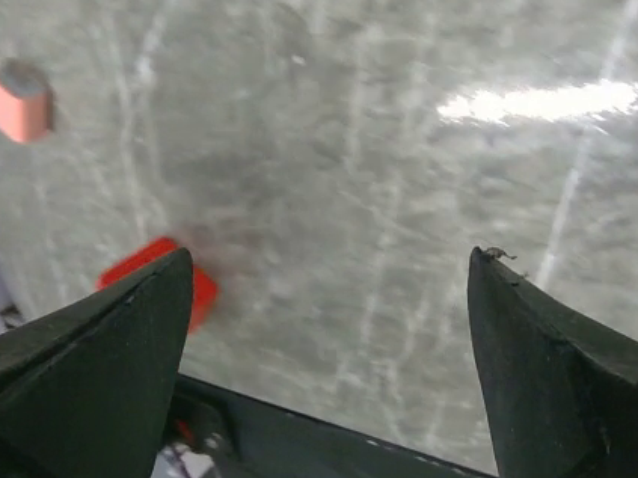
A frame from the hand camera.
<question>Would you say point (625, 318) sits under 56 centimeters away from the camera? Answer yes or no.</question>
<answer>Yes.</answer>
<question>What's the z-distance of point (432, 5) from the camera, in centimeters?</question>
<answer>23.2 centimeters.</answer>
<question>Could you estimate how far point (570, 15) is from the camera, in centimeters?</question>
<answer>20.4 centimeters.</answer>
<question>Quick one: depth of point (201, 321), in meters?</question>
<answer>0.454 meters.</answer>
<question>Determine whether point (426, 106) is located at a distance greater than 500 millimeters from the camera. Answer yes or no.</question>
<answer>No.</answer>
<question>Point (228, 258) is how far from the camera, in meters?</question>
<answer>0.405 meters.</answer>
